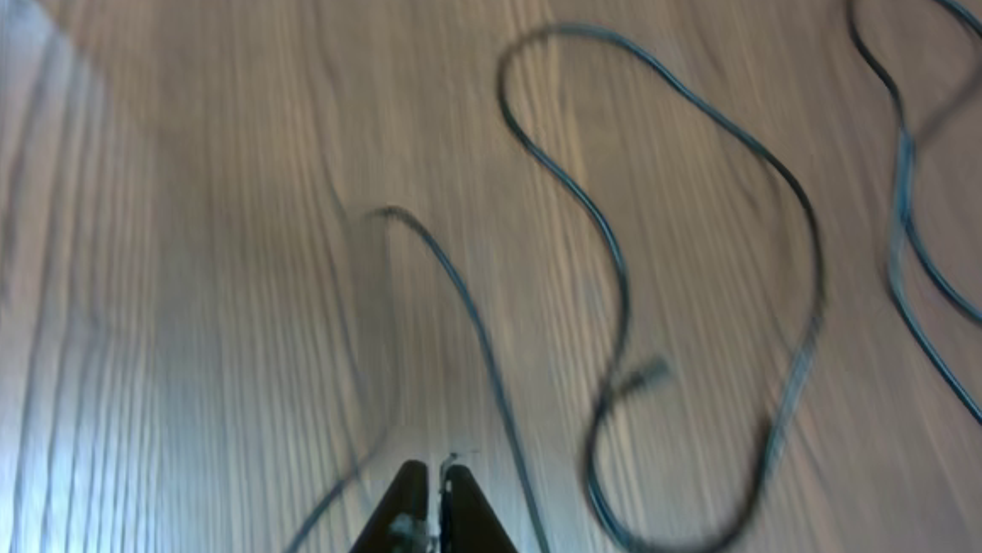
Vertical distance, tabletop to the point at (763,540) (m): 0.000
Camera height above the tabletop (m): 0.343
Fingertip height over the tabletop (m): 0.243
